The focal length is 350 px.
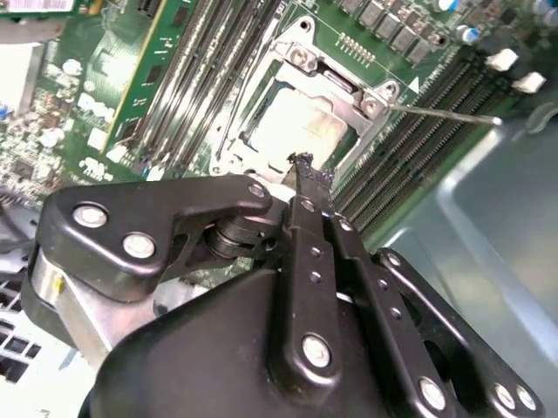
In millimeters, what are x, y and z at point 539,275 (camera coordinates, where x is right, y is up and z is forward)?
(105, -27, 137)

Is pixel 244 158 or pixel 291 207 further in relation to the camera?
pixel 244 158

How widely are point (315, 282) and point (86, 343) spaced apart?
0.160 ft

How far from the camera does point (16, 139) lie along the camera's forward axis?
0.205 meters

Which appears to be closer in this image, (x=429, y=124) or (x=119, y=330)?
(x=119, y=330)

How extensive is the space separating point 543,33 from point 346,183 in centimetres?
12.2

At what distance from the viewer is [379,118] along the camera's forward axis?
7.55 inches

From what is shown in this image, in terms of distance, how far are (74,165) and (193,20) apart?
11.7cm

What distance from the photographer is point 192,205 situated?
0.090 metres

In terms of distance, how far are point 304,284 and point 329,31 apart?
141 mm

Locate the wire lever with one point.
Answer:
[445, 112]

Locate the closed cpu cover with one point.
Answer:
[377,104]

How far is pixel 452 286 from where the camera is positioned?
0.170 metres

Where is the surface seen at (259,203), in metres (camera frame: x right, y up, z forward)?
(-0.006, 0.001, 0.108)

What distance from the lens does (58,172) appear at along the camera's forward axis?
0.708 ft

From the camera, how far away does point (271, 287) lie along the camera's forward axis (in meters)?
0.083

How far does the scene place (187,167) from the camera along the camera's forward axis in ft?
0.688

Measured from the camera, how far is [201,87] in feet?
0.602
